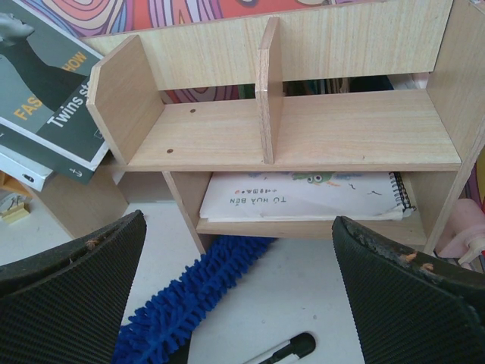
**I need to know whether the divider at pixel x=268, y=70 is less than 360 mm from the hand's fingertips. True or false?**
True.

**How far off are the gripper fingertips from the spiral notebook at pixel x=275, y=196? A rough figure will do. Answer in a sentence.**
The spiral notebook is located 299 mm from the end effector's fingertips.

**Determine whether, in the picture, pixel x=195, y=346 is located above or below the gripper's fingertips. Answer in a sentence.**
In the picture, pixel x=195, y=346 is below the gripper's fingertips.

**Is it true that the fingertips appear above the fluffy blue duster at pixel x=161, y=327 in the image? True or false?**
True.

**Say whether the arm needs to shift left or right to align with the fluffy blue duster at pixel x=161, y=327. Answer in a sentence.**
From the hand's current position, the fluffy blue duster is to the left.

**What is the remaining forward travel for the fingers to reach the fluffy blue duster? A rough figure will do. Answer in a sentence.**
Only counting the approach direction, the fluffy blue duster is forward of the fingertip plane by 22 mm.

